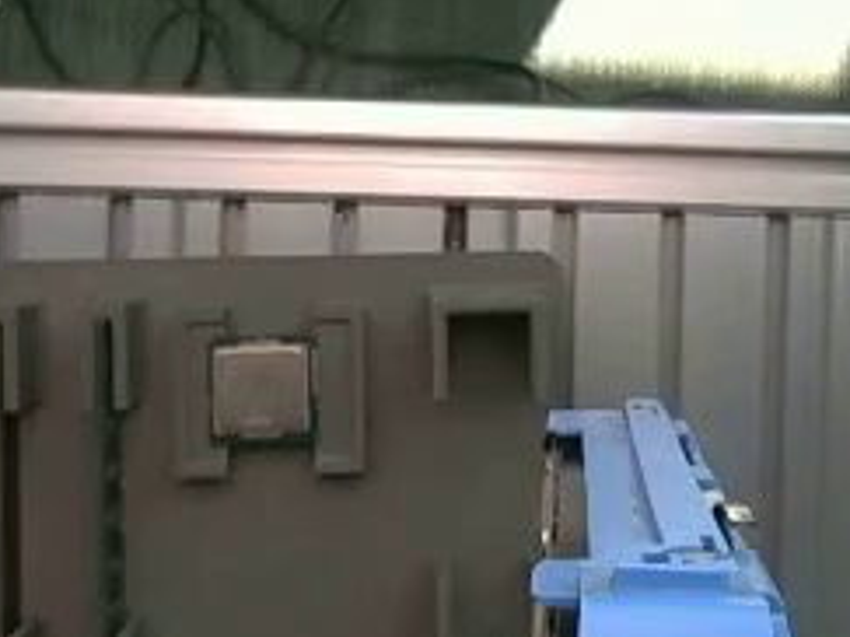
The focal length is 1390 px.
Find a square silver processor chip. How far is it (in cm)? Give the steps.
Pixel: (260, 383)
Opposite edges: (211, 390), (309, 390)
Size in pixels = 309 - 211 = 98 px
Actual size ≈ 3.3 cm
Distance = focal length · actual size / size in pixels = 1390 · 3.3 / 98 = 46.8 cm
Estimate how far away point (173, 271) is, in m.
0.49
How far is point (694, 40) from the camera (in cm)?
138.0
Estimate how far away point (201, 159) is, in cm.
49.9
